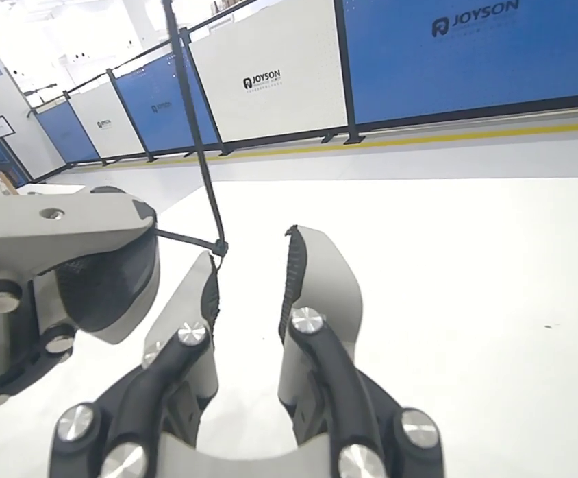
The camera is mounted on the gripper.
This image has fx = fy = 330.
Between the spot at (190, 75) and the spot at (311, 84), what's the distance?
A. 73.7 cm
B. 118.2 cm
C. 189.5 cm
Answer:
B.
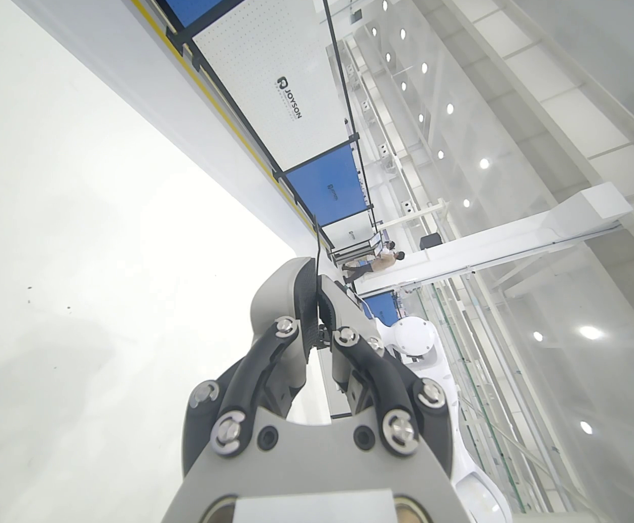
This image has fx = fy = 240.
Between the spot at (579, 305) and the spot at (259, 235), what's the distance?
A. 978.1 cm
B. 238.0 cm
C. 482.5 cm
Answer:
C.
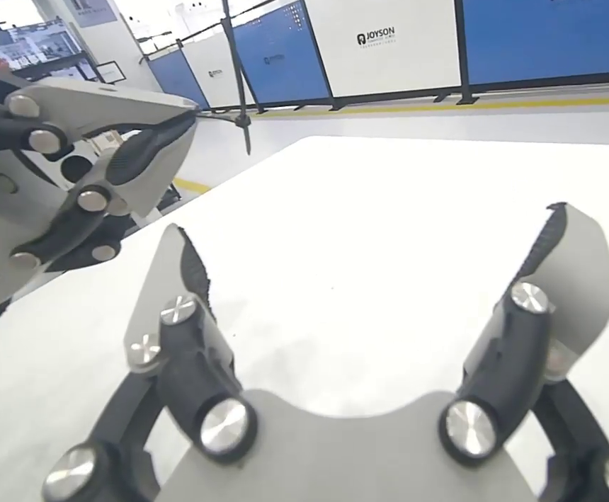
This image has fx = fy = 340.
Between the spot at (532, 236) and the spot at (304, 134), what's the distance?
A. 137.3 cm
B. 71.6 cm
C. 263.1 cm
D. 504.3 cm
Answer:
C.
